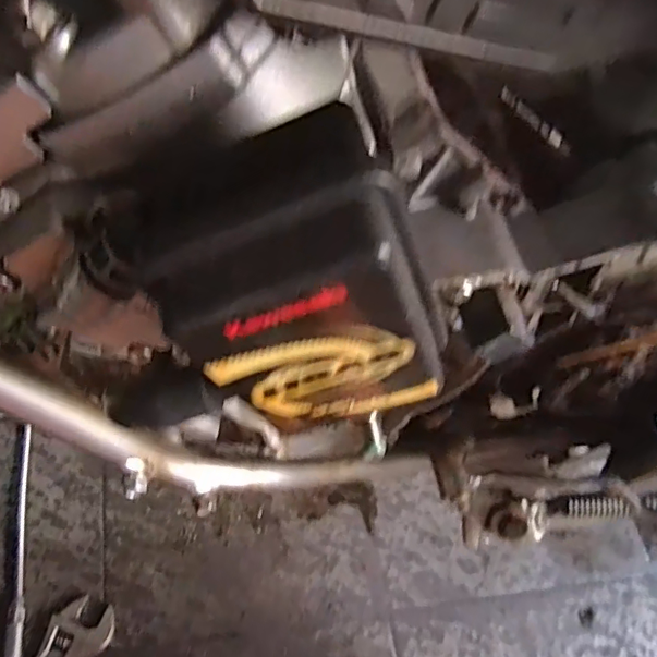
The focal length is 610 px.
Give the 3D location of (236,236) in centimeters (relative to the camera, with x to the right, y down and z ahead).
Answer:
(-2.2, -2.2, 14.6)

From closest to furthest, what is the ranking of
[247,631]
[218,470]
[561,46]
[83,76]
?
[561,46] < [83,76] < [218,470] < [247,631]

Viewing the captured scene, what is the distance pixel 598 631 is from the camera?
0.65m

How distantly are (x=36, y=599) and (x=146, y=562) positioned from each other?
11.9cm

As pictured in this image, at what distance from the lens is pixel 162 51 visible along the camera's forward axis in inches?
6.51

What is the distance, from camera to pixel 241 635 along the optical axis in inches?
23.79

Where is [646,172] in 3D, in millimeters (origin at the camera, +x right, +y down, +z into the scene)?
(128, -62, 269)

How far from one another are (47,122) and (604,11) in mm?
144

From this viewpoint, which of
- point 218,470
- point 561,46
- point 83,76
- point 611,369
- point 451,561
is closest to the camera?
point 561,46

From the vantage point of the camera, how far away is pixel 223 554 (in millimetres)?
647

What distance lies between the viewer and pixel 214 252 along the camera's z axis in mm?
147

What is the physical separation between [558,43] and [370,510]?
2.017ft

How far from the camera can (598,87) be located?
342mm

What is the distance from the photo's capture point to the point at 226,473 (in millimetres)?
377

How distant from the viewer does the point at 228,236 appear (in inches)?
5.76

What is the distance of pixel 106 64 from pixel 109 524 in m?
0.60

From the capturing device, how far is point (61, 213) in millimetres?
185

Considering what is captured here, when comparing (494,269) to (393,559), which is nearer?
(494,269)

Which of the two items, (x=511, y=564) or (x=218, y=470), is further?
(x=511, y=564)

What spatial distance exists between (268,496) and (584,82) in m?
0.51

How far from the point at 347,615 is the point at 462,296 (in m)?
0.49

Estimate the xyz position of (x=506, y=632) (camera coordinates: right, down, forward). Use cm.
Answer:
(18.2, 31.6, 63.5)

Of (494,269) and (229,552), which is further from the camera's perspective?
(229,552)
